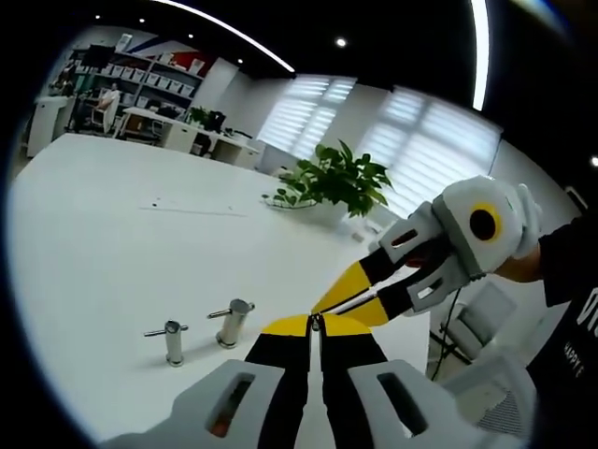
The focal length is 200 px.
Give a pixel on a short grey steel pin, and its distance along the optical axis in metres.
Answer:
(174, 342), 0.110 metres

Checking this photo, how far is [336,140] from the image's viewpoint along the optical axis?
2933mm

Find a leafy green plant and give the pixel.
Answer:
[336, 183]

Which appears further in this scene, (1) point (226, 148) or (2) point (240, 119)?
(2) point (240, 119)

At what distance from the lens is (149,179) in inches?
15.53

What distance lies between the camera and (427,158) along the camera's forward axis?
213.8 cm

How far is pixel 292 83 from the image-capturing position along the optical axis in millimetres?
3876

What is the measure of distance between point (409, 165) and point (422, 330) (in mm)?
2379

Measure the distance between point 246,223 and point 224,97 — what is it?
577.4cm

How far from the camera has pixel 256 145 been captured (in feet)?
12.154

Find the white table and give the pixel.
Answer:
(112, 225)

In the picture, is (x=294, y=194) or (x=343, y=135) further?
(x=343, y=135)

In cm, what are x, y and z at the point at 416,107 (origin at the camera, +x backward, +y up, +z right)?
(-221.2, 176.1, 154.9)

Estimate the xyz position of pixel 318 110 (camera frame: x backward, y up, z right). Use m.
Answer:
(-3.337, 2.229, 0.139)

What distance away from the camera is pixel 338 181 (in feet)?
2.508

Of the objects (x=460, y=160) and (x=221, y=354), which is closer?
(x=221, y=354)

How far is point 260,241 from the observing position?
17.42 inches

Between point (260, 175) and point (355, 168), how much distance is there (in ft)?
2.078

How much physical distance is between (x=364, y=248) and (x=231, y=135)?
3.724 meters

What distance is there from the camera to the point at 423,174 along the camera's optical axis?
7.114 ft

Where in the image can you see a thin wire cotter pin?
(155, 330)
